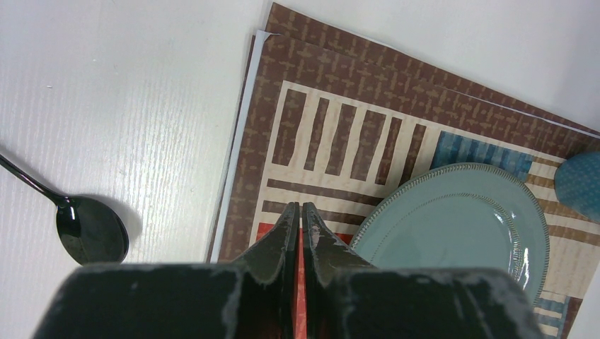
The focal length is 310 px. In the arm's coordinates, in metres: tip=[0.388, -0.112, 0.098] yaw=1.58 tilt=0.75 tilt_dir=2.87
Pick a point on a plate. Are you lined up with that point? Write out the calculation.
Plate: at (461, 219)
Going straight down, the gripper lands at: (273, 177)
Error right in the picture ~ 0.167 m
Error up in the picture ~ -0.046 m
Picture right, in the arm's axes = (cos(yaw), sin(yaw)) = (cos(1.58), sin(1.58)) = (-0.009, 1.000)
Picture up, in the arm's axes = (-sin(yaw), cos(yaw)) = (-1.000, -0.009)
Move = error right * picture right + error up * picture up = 0.167 * (-0.009, 1.000) + (-0.046) * (-1.000, -0.009) = (0.044, 0.167) m
Target = tip + move = (0.388, -0.112) + (0.044, 0.167) = (0.432, 0.055) m
Distance to move = sqrt(0.044**2 + 0.167**2) = 0.173 m
Lined up (within 0.02 m)? 0.173 >= 0.02, so no
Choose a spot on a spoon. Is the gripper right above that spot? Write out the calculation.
Spoon: at (93, 233)
Going straight down, the gripper lands at: (273, 177)
Error right in the picture ~ -0.120 m
Error up in the picture ~ -0.029 m
Picture right, in the arm's axes = (cos(yaw), sin(yaw)) = (cos(1.58), sin(1.58)) = (-0.009, 1.000)
Picture up, in the arm's axes = (-sin(yaw), cos(yaw)) = (-1.000, -0.009)
Move = error right * picture right + error up * picture up = -0.120 * (-0.009, 1.000) + (-0.029) * (-1.000, -0.009) = (0.030, -0.120) m
Target = tip + move = (0.388, -0.112) + (0.030, -0.120) = (0.418, -0.232) m
Distance to move = sqrt(0.030**2 + (-0.120)**2) = 0.124 m
Lined up (within 0.02 m)? 0.124 >= 0.02, so no
